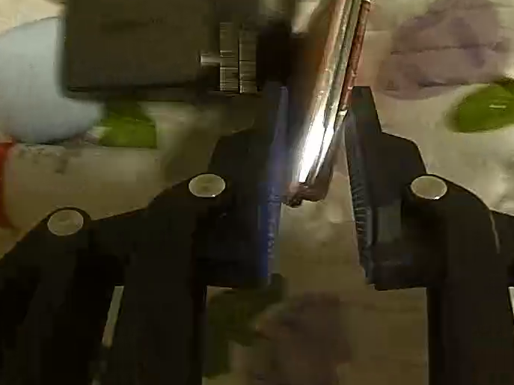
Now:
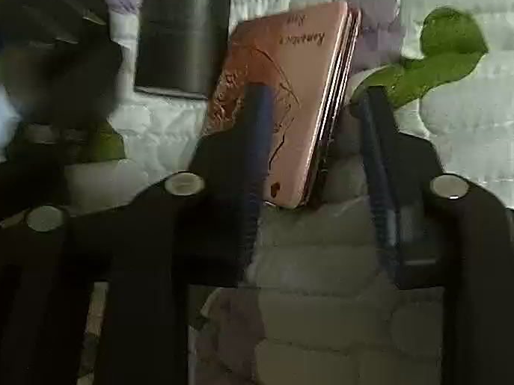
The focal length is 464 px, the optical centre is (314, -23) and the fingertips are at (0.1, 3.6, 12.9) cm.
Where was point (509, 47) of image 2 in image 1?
out of view
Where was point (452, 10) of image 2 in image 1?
out of view
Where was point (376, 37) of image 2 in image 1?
[479, 54]
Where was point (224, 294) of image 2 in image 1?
[286, 312]
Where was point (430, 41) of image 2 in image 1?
out of view
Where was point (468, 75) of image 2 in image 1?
out of view
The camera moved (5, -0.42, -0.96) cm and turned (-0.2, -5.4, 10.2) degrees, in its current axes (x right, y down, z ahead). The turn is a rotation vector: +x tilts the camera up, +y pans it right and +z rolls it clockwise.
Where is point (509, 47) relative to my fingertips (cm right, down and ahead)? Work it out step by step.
In image 1: out of view, so can't triangulate
Depth ≈ 11.5 cm
Right of the camera ≈ 5.2 cm
Down from the camera ≈ 1.9 cm
From the fingertips = (right, down, depth) - fingertips = (5.2, 1.9, 11.5) - (0.1, 3.6, 12.9) = (5.1, -1.7, -1.4) cm
Between the fingers? no
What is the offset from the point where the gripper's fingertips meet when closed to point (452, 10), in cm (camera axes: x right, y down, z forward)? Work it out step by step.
In image 1: out of view, so can't triangulate
Depth ≈ 12.9 cm
Right of the camera ≈ 4.0 cm
Down from the camera ≈ 0.9 cm
From the fingertips = (right, down, depth) - fingertips = (4.0, 0.9, 12.9) - (0.1, 3.6, 12.9) = (3.9, -2.7, 0.0) cm
Between the fingers? no
